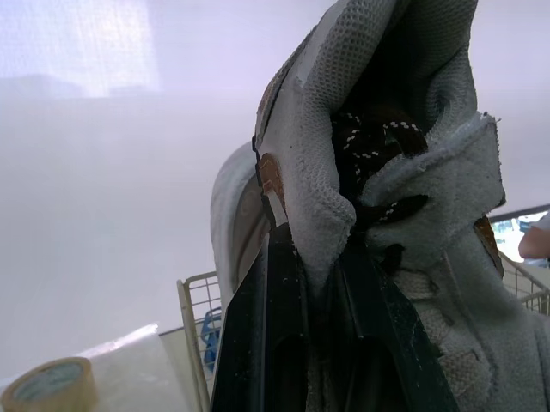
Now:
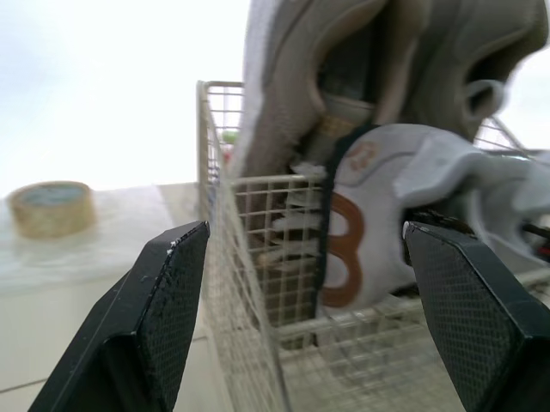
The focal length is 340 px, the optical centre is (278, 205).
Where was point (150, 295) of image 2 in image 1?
on the gripper
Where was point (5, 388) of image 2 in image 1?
out of view
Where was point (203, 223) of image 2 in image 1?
on the gripper
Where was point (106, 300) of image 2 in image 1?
on the gripper
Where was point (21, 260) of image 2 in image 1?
out of view
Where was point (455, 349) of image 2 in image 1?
on the gripper
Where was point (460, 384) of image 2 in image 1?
on the gripper
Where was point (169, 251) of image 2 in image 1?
on the gripper
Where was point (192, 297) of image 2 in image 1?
on the gripper
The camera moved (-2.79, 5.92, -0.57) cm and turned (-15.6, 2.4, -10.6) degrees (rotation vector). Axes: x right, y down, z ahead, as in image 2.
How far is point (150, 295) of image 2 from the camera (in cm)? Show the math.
Same point in image 1: it moves with the camera, so can't triangulate
Depth ≈ 6.2 cm
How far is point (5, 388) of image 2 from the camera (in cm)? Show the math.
Same point in image 1: out of view, so can't triangulate
Depth ≈ 25.2 cm
